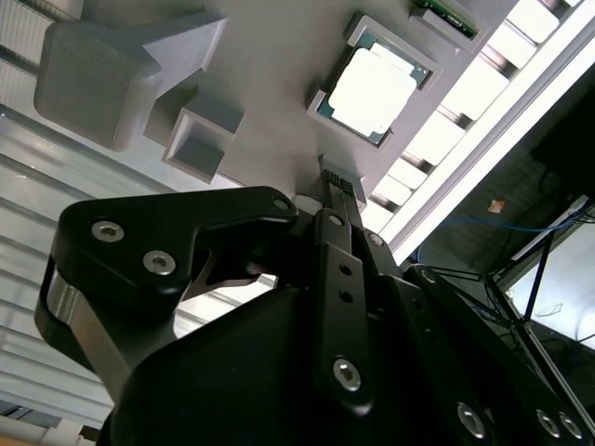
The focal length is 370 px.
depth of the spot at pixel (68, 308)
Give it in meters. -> Approximately 0.079 m.
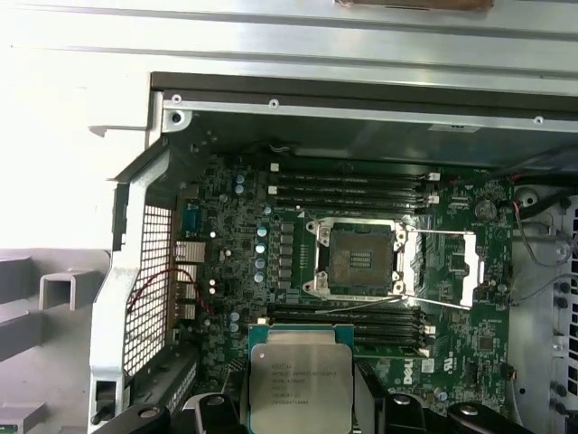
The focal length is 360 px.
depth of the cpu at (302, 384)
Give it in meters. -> Approximately 0.143 m.
